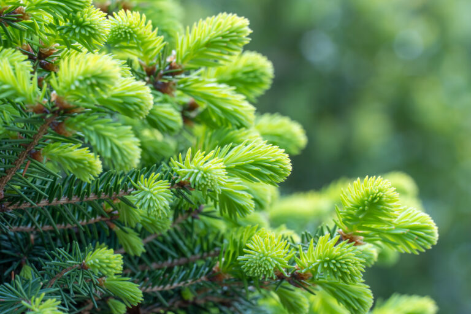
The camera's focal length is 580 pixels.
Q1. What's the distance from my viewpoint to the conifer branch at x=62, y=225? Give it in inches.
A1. ~9.7 inches

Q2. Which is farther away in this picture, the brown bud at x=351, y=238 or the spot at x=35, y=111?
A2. the brown bud at x=351, y=238

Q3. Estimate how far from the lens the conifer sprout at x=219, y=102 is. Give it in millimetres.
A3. ~264 millimetres

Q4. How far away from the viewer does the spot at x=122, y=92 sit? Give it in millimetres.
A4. ~207 millimetres

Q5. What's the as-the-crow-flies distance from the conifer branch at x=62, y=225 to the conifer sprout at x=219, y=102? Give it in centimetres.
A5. ~8.7 centimetres

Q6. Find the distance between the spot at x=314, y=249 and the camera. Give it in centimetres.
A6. ~23.3 centimetres

